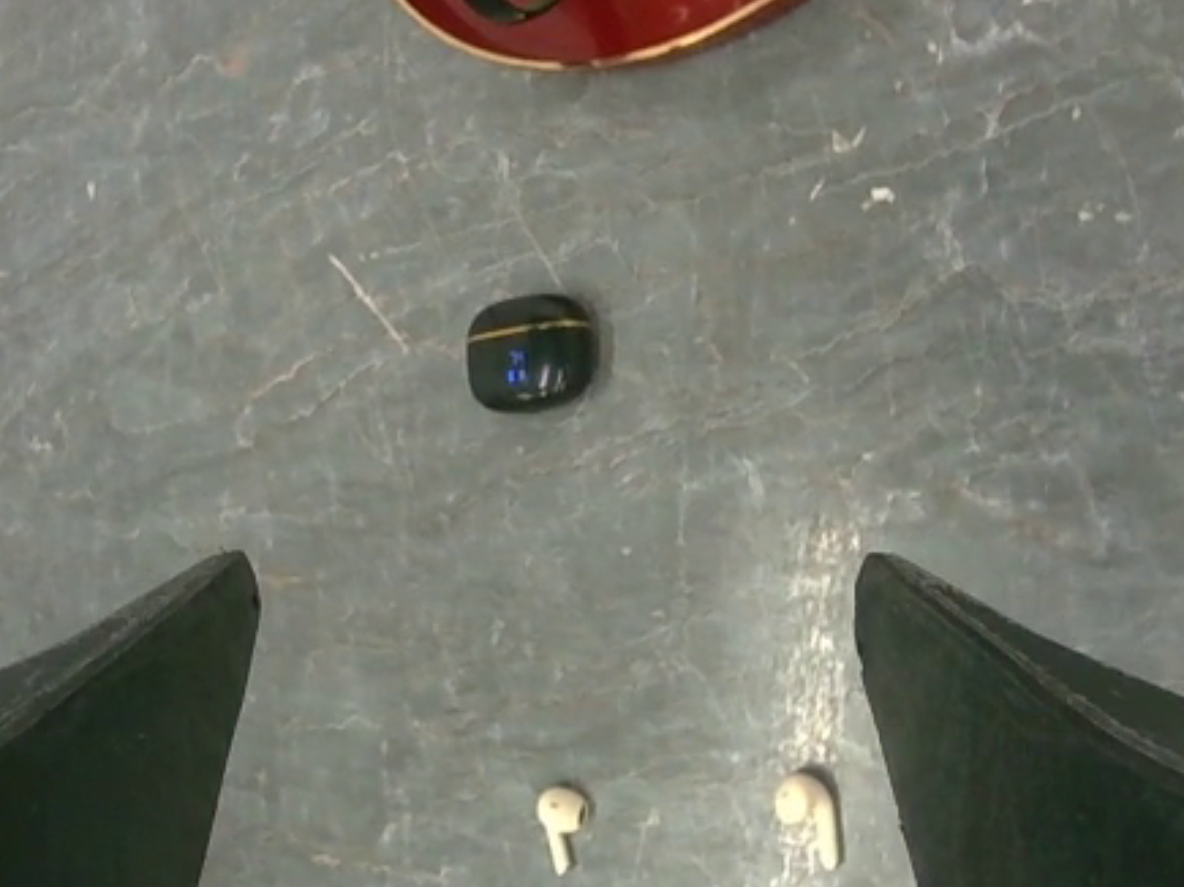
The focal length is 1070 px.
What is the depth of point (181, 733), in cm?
12.1
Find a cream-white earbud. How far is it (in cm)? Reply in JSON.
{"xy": [804, 798], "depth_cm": 34.4}
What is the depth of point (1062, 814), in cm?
8.8
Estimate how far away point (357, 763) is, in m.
0.459
